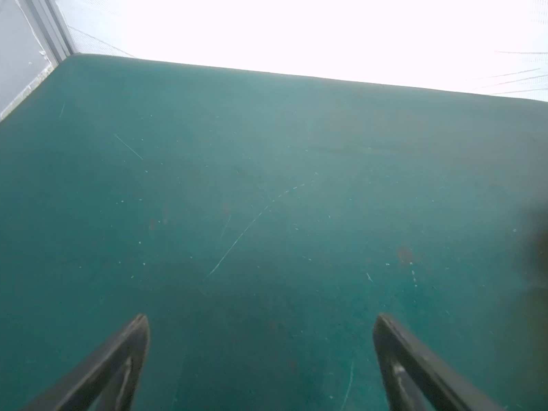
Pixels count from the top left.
- Depth estimate for the surface at (x=72, y=154), please.
- 21.6 cm from the camera.
- how far away is the surface at (x=341, y=36) from the camera in this shot
- Approximately 33.0 cm.
- Guess how far the surface at (x=45, y=124) is from the lens.
- Estimated at 23.5 cm.
- How far back from the lens is the surface at (x=375, y=357)?
- It's about 15.8 cm away.
- From the camera, how far is the surface at (x=20, y=341)?
- I'd say 13.1 cm.
- Guess how far the surface at (x=11, y=80) is from the lens.
- Close to 26.6 cm.
- What's the range from the camera to the surface at (x=222, y=340)?
- Maybe 14.9 cm.
